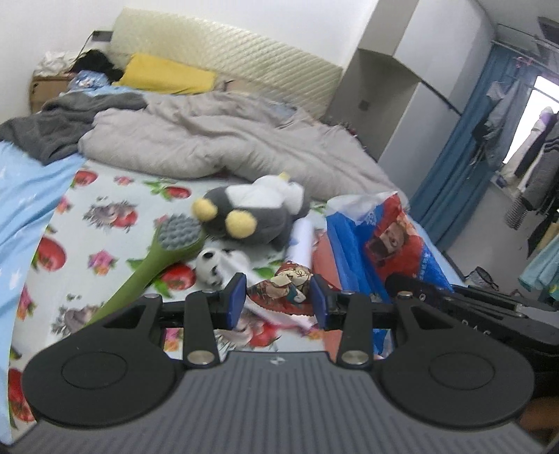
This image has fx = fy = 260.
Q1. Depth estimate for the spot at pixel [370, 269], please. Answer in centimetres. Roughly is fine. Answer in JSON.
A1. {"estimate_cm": 21}

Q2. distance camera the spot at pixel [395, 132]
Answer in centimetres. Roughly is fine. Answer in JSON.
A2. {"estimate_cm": 190}

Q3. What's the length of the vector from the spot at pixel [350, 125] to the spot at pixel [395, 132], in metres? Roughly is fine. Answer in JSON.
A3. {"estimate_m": 0.48}

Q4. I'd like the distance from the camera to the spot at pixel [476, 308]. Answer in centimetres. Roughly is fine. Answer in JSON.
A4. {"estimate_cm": 11}

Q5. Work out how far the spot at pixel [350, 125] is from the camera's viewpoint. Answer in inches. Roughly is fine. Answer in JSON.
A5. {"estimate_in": 89}

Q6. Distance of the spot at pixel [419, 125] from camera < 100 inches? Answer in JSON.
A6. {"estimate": true}

